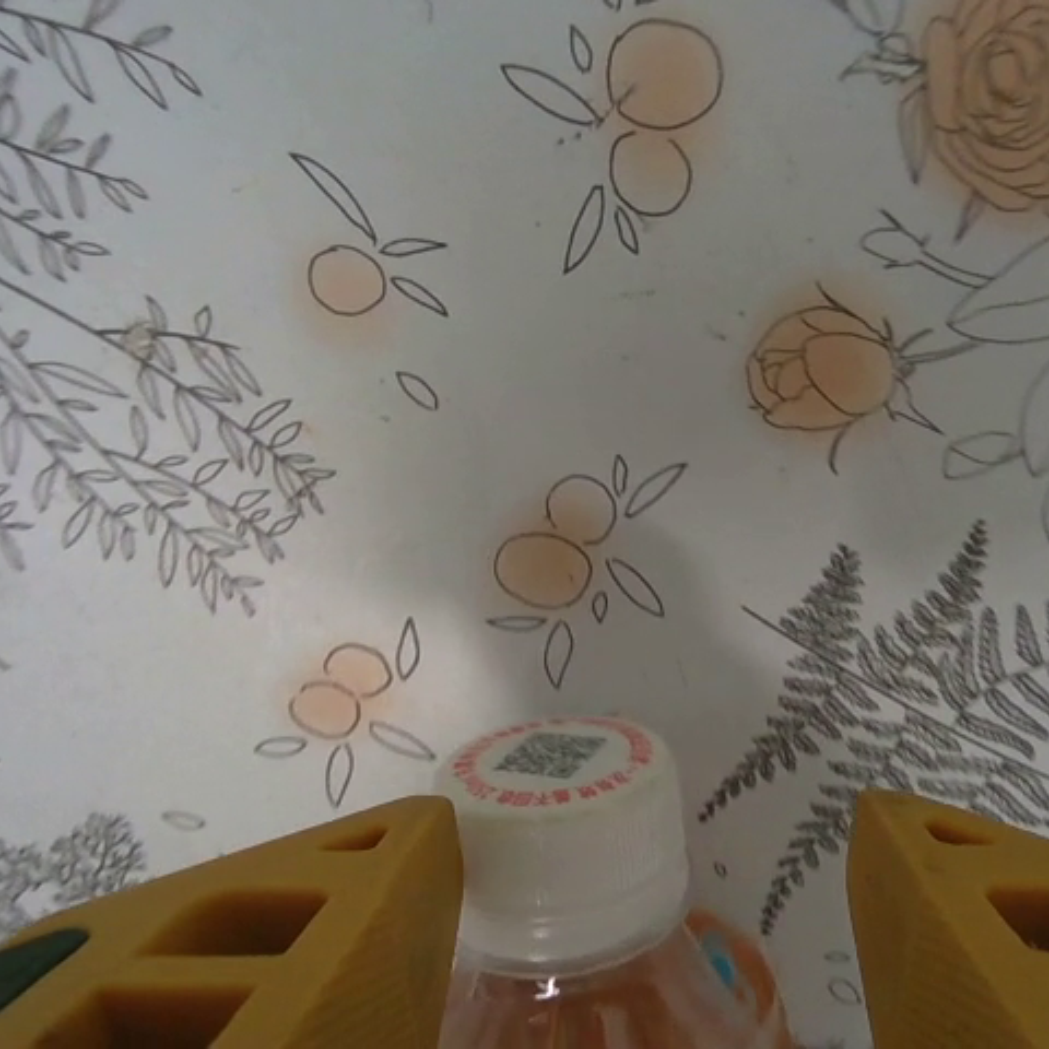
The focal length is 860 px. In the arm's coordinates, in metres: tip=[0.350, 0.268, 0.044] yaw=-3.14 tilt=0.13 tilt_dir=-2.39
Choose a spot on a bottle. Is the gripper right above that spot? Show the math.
Bottle: pixel (554, 829)
Spot straight below the gripper: (649, 800)
Error right in the picture ≈ -0.011 m
Error up in the picture ≈ 0.000 m
Picture right, in the arm's axes = (cos(yaw), sin(yaw)) = (cos(-3.14), sin(-3.14)) = (-1.000, -0.002)
Picture up, in the arm's axes = (-sin(yaw), cos(yaw)) = (0.002, -1.000)
Move = error right * picture right + error up * picture up = -0.011 * (-1.000, -0.002) + 0.000 * (0.002, -1.000) = (0.011, 0.000) m
Goal = tip + move = (0.350, 0.268) + (0.011, 0.000) = (0.361, 0.268) m
Length of the move = sqrt(0.011^2 + 0.000^2) = 0.011 m
Lined up (within 0.02 m)? 0.011 < 0.02, so yes
